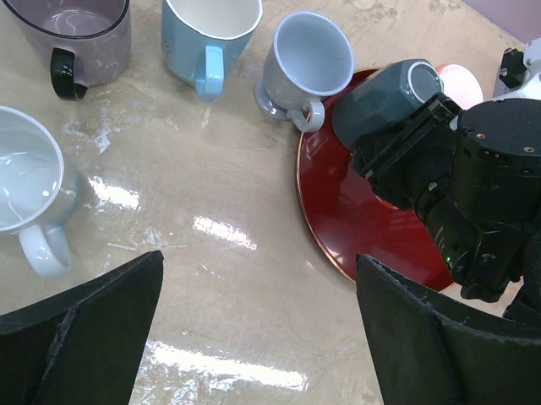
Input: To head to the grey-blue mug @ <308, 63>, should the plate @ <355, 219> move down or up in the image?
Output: up
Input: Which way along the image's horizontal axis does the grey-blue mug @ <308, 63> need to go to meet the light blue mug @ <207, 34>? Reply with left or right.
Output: left
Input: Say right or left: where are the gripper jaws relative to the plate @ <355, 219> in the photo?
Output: left
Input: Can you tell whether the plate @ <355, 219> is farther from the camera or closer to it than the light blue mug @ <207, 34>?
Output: farther
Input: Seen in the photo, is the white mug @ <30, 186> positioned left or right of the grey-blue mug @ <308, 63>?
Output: left
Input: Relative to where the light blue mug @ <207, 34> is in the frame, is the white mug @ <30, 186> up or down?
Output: down
